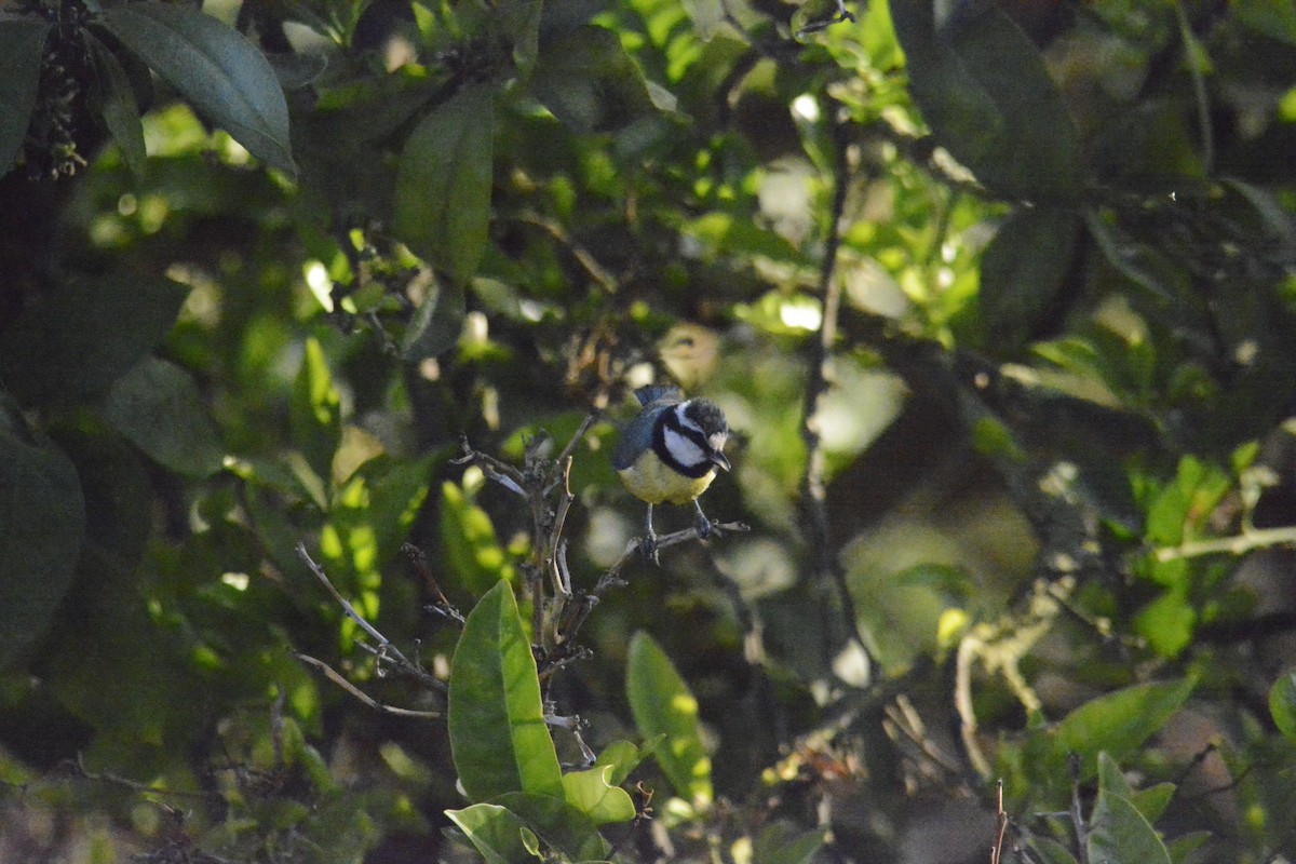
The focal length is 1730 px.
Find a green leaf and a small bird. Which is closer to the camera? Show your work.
Green leaf: pixel (499, 706), depth: about 82.7 cm
Small bird: pixel (672, 454), depth: about 93.2 cm
Comparison: 82.7 < 93.2
Closer: green leaf
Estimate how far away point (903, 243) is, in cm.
118.5
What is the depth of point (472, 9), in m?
0.969
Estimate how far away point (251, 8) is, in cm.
101.3
